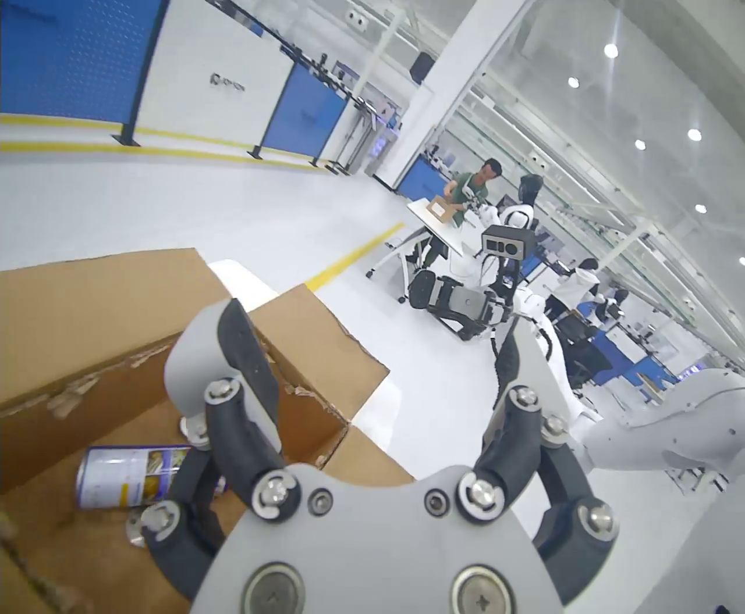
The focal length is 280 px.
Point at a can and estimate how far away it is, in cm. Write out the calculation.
Location: (128, 477)
Endpoints: (132, 446), (134, 507)
Size in the image = sqrt((134 - 132)^2 + (507 - 446)^2) = 61 px
True size ≈ 6.4 cm
Depth = focal length * true size / size in the image = 280 * 6.4 / 61 = 29.4 cm
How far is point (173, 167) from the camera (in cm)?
204.6
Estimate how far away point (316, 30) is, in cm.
422.9
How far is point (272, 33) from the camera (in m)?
2.17
